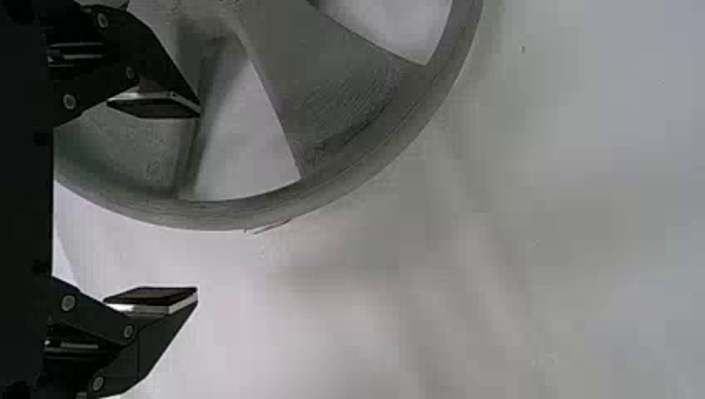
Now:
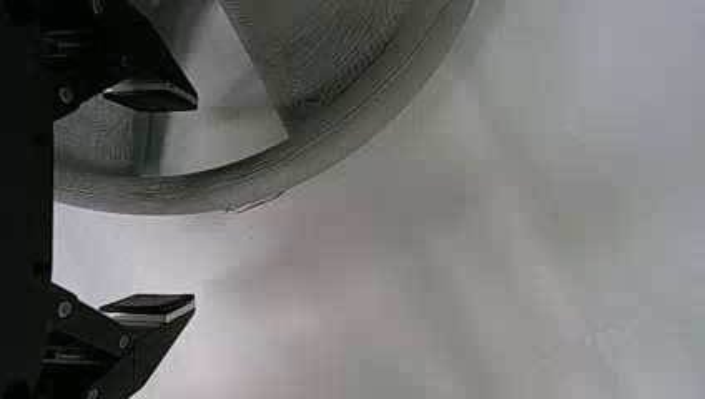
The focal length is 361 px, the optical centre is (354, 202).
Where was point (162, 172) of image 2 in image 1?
[195, 197]
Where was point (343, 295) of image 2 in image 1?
[337, 308]
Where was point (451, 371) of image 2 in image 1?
[423, 380]
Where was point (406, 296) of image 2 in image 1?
[389, 313]
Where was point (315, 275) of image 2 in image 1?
[314, 289]
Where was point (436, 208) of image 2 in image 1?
[419, 241]
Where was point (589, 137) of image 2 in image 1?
[551, 190]
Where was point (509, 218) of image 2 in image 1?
[480, 254]
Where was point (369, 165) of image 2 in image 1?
[366, 201]
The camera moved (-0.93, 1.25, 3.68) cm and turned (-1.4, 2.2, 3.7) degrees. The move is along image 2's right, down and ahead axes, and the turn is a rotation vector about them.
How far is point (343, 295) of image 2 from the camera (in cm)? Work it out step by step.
In image 1: (337, 308)
Lens distortion: small
With the camera's turn undone = (337, 308) rotated by (1.4, -2.2, -3.7) degrees = (330, 300)
Parallax in x = 330 − 343 = -13 px
Pixels from centre = 330 − 354 = -24 px
Depth = (focal length × move right − pixels from centre × move ahead) ÷ parallax = (361 × (-0.93) − (-24) × 3.68) ÷ (-13) = (-335.73 − (-88.32)) ÷ (-13) = -247.41 ÷ (-13) = 19.0 cm
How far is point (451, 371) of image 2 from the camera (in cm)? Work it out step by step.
In image 1: (423, 380)
Lens distortion: small
With the camera's turn undone = (423, 380) rotated by (1.4, -2.2, -3.7) degrees = (419, 364)
Parallax in x = 419 − 451 = -32 px
Pixels from centre = 419 − 354 = 65 px
Depth = (focal length × move right − pixels from centre × move ahead) ÷ parallax = (361 × (-0.93) − 65 × 3.68) ÷ (-32) = (-335.73 − 239.2) ÷ (-32) = -574.93 ÷ (-32) = 18.0 cm
